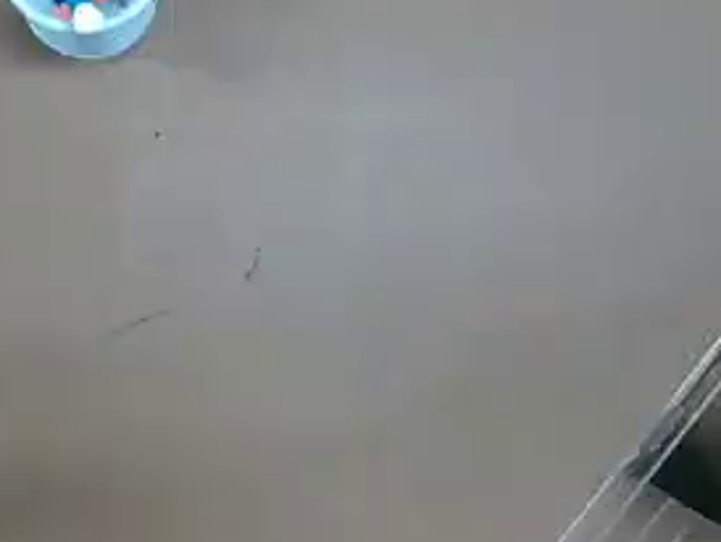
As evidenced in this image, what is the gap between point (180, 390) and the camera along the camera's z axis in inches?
24.23

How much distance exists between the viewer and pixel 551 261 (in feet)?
2.156

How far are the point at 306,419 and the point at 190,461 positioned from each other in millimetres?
76

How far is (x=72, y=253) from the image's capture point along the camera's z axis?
601mm

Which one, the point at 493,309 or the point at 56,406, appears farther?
the point at 493,309

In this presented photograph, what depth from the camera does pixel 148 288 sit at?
610 millimetres

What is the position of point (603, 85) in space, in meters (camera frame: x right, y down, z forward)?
(0.148, -0.115, 0.660)

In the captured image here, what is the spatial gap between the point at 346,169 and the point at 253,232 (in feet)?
0.225

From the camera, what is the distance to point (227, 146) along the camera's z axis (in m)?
0.617

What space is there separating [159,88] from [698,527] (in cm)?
43.9

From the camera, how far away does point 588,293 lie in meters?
0.662

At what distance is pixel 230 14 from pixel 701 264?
33.4 cm

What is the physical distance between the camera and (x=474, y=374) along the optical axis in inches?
25.59

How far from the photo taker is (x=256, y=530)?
0.627 meters

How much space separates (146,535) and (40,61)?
0.971 feet

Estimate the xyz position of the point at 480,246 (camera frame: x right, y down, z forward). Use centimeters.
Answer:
(7.2, -1.5, 64.8)

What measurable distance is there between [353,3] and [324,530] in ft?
1.066

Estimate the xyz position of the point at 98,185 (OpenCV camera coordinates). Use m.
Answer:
(-0.159, -0.052, 0.603)

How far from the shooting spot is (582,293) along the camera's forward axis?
2.171ft
